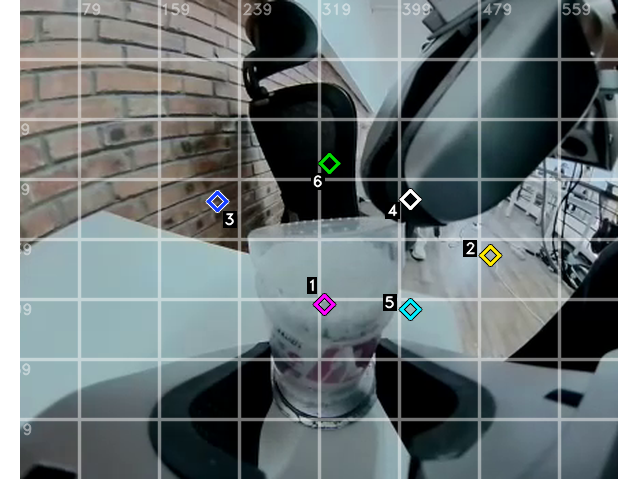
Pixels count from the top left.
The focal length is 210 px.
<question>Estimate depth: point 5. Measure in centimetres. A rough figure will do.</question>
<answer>16 cm</answer>
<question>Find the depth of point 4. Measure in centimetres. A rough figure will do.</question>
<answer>4 cm</answer>
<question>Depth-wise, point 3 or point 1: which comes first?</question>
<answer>Point 1</answer>
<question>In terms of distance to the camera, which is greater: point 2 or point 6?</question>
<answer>Point 2</answer>
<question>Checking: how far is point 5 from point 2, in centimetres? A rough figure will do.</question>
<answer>217 cm</answer>
